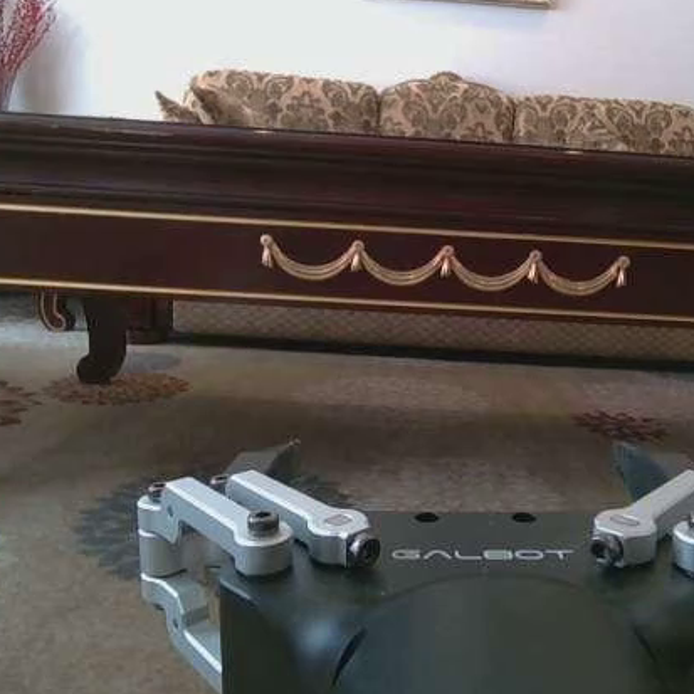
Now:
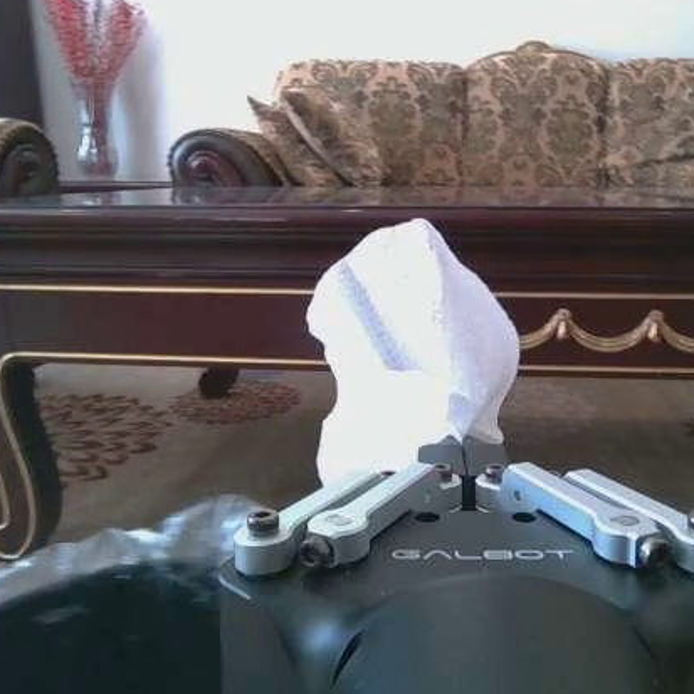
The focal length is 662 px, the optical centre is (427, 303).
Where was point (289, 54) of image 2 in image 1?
[205, 65]
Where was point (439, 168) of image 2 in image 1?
hidden
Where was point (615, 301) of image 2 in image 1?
[498, 241]
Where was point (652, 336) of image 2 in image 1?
[532, 277]
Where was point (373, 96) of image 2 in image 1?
[287, 109]
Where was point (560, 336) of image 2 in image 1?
[443, 273]
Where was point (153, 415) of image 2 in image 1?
[21, 395]
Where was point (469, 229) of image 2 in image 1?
[358, 158]
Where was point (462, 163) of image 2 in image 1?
hidden
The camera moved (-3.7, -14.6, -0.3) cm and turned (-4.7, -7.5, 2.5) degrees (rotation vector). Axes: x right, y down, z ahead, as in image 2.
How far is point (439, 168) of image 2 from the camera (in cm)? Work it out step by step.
Match in image 1: hidden, so can't triangulate
Estimated depth: about 246.2 cm
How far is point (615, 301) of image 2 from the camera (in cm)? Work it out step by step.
Match in image 1: (498, 241)
Lens distortion: small
Without the rotation = (498, 241) rotated by (4.7, 7.5, -2.5) degrees = (585, 178)
Shift in y = 178 - 301 = -123 px
Pixels from centre = 178 - 303 = -125 px
Depth = (focal length * move down - pixels from centre * move ahead) / shift = (662 * (-14.6) - (-125) * (-0.3)) / (-123) = (-9665.2 - 37.5) / (-123) = -9702.7 / (-123) = 78.9 cm
